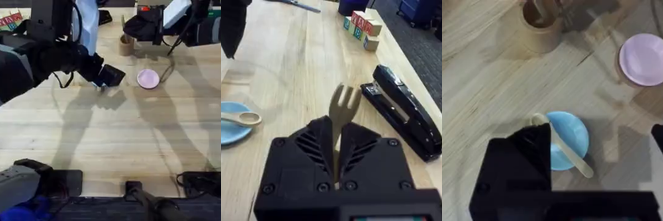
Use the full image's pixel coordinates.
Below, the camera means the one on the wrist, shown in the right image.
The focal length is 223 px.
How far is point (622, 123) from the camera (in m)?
0.32
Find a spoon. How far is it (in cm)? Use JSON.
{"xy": [561, 145], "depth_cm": 29.0}
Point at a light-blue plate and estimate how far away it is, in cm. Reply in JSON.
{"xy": [571, 132], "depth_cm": 30.6}
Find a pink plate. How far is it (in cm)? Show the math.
Location: (646, 59)
Endpoints: (646, 33), (646, 86)
Apparent size = 86 - 33 = 53 px
True size ≈ 8.0 cm
Depth = focal length · true size / apparent size = 223 · 8.0 / 53 = 33.7 cm
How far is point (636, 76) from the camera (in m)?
0.32
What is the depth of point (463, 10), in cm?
34.2
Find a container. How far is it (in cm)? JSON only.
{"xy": [539, 32], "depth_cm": 27.5}
